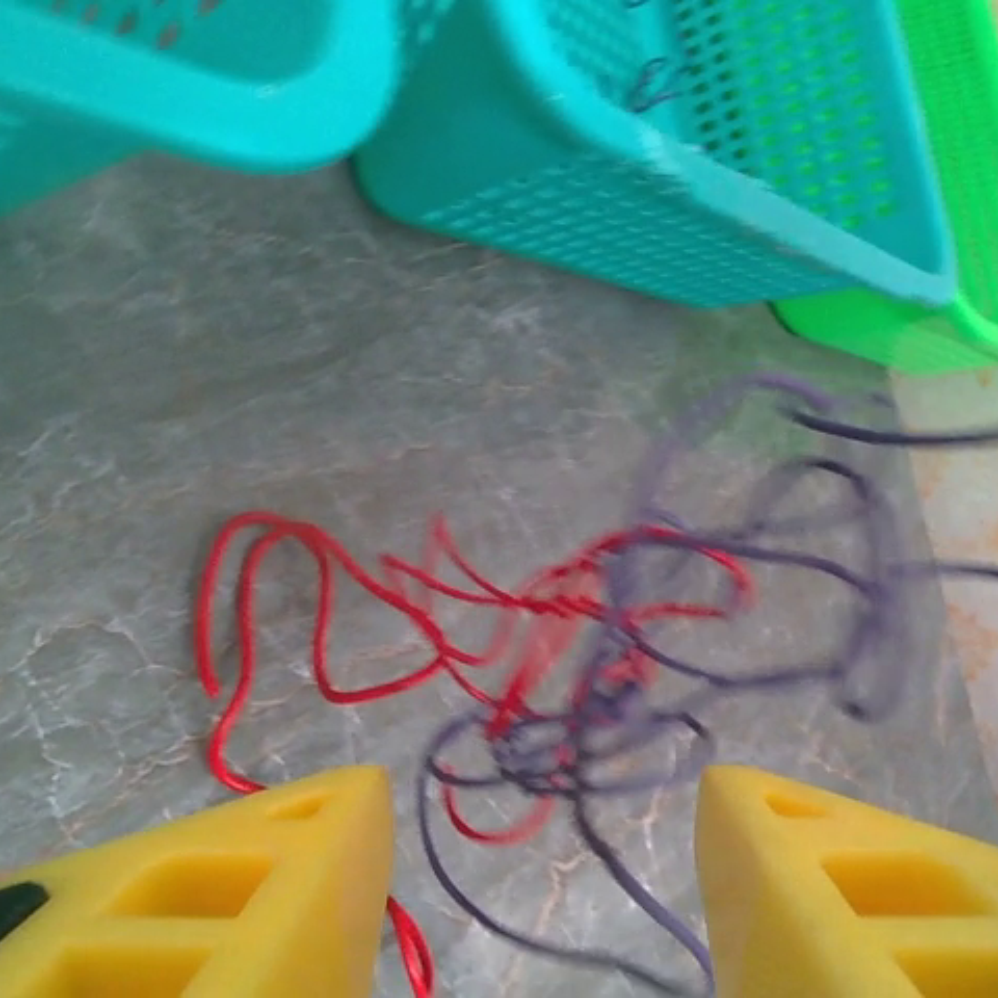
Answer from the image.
Prompt: Is the left half of the image free of the part of the teal basket at pixel <9, 98>?
Response: no

Prompt: In which direction, right or left, would the teal basket at pixel <9, 98> travel across the frame if it were taken away from the middle?
Response: left

